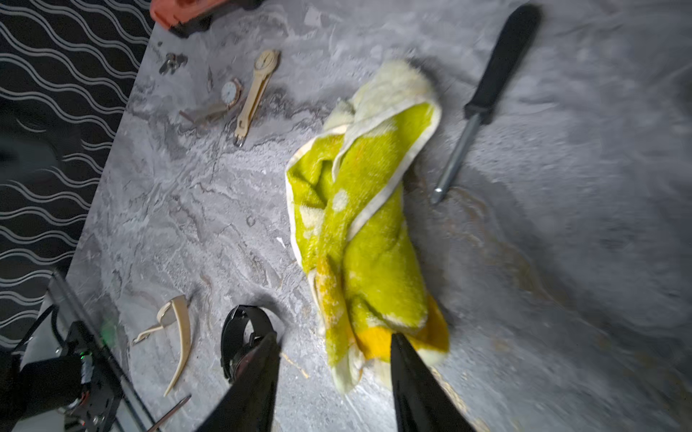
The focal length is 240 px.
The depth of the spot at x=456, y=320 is 6in.
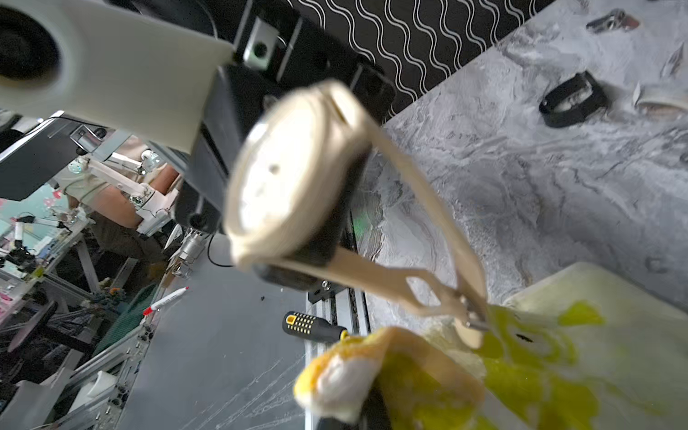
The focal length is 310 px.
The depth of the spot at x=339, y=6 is 23in.
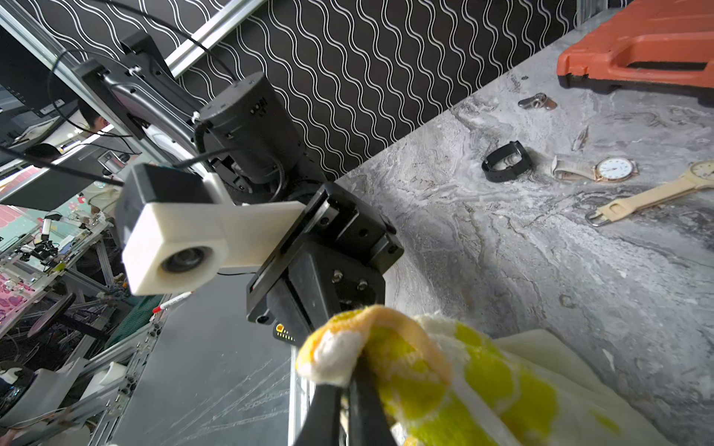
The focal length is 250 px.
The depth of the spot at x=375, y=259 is 7in.
